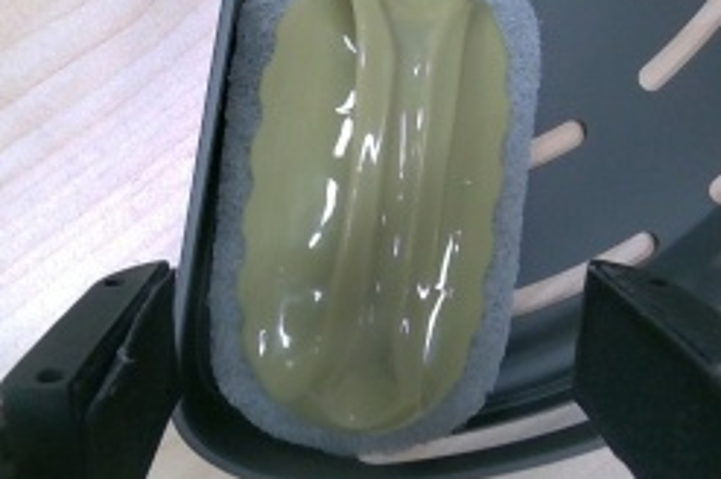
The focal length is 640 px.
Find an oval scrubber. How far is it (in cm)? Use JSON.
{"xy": [378, 191], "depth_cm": 14.2}
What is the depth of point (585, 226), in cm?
19.0
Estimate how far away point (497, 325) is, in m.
0.167
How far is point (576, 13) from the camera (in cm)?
18.3
